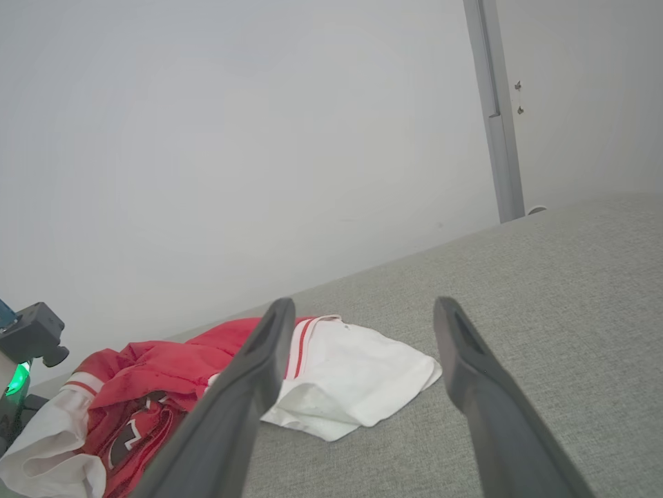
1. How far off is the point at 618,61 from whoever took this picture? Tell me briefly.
Looks like 516 millimeters.
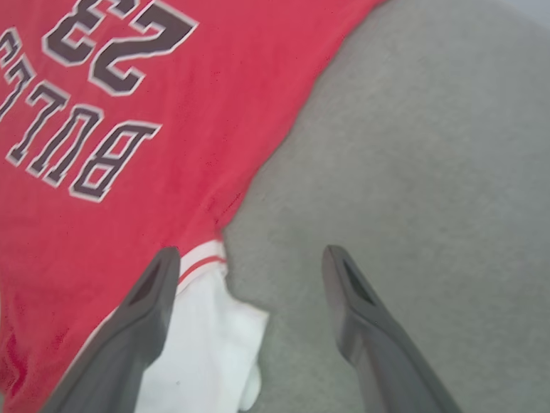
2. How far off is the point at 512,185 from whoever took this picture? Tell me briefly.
Looks like 265 millimeters.
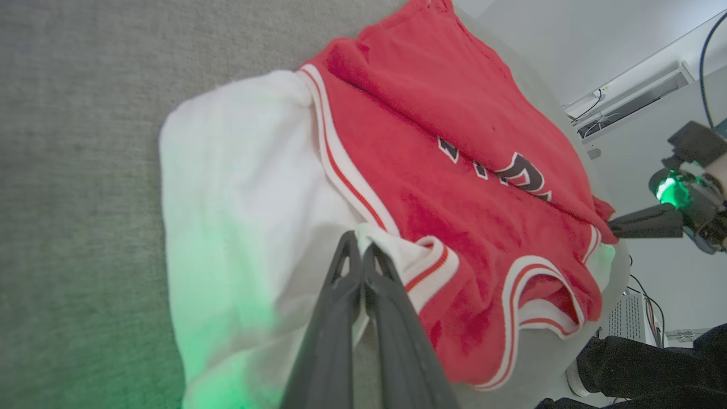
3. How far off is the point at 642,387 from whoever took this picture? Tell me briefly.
Looks like 734 millimeters.
